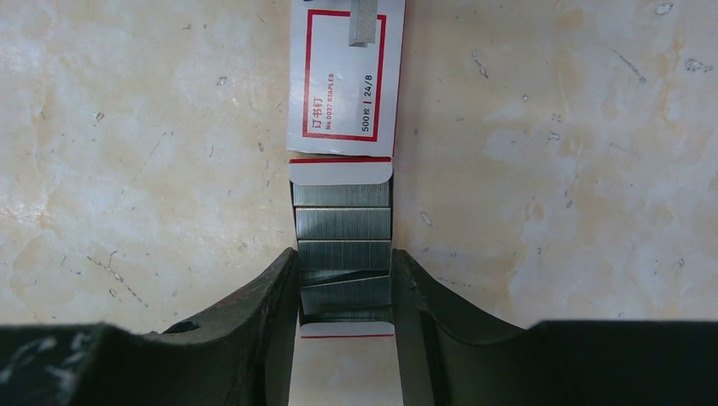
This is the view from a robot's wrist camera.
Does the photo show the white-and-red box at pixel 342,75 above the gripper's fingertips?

yes

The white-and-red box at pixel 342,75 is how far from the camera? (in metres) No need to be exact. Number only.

0.13

